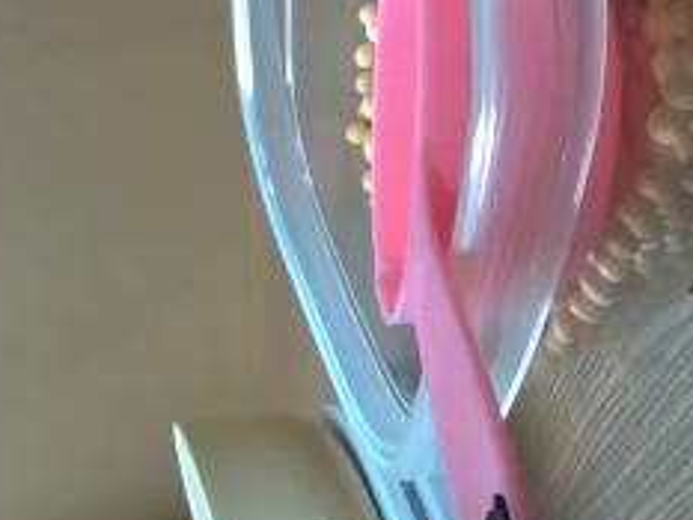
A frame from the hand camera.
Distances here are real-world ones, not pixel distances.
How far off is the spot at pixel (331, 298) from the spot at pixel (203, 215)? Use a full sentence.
Between the spot at pixel (203, 215) and the spot at pixel (331, 298), the distance is 21.1 inches.
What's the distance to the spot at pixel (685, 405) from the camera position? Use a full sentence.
From the look of it, the spot at pixel (685, 405) is 8.7 inches from the camera.
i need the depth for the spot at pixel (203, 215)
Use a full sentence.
The distance from the camera to the spot at pixel (203, 215) is 29.8 inches.
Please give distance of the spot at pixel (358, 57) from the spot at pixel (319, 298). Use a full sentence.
The spot at pixel (319, 298) lies at a distance from the spot at pixel (358, 57) of about 2.3 inches.
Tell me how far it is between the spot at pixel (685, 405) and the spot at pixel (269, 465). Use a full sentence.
The segment joining the spot at pixel (685, 405) and the spot at pixel (269, 465) has a length of 8.2 inches.
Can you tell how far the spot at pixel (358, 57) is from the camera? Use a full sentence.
The estimated depth of the spot at pixel (358, 57) from the camera is 9.1 inches.
